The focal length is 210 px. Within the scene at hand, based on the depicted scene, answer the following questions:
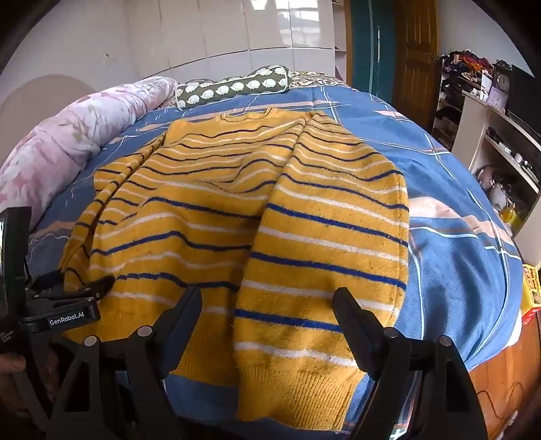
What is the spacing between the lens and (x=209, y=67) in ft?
5.167

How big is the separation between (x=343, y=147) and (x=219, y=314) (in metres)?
0.259

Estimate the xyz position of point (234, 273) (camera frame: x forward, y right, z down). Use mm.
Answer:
(160, -26, 32)

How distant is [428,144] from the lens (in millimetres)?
286

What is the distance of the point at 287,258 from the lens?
14.6 centimetres

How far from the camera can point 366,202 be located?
176 mm

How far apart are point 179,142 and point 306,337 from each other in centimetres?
38.0

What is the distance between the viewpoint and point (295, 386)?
105mm

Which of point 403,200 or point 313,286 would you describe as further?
point 403,200

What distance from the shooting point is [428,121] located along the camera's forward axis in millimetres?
1605

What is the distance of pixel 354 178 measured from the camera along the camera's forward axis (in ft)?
0.676

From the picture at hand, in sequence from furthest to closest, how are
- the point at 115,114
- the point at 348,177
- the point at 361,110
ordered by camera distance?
the point at 115,114, the point at 361,110, the point at 348,177

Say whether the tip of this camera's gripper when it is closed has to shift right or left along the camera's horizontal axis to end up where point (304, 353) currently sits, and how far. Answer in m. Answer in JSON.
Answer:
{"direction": "right", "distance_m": 0.022}

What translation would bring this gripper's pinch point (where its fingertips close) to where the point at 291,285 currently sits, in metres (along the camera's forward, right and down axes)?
(0.007, 0.015, -0.001)

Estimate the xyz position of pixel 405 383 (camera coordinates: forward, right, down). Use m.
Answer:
(0.042, 0.044, 0.048)

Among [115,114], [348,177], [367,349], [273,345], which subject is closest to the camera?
[367,349]

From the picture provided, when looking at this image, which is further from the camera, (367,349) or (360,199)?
(360,199)

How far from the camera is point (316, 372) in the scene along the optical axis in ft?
0.352

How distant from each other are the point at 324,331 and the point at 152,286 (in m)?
0.141

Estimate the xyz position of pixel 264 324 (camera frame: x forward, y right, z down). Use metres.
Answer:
(0.123, -0.002, 0.058)

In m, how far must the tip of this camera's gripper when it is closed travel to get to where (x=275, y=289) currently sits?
0.007

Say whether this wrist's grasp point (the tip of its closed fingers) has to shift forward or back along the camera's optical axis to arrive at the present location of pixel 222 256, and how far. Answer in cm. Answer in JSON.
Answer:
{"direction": "forward", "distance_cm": 4.5}

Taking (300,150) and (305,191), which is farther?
(300,150)

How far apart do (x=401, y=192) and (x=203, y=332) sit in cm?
22.3

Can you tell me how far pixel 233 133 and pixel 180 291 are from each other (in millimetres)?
305

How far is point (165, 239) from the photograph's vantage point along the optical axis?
0.170 meters

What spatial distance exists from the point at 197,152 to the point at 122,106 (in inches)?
23.50
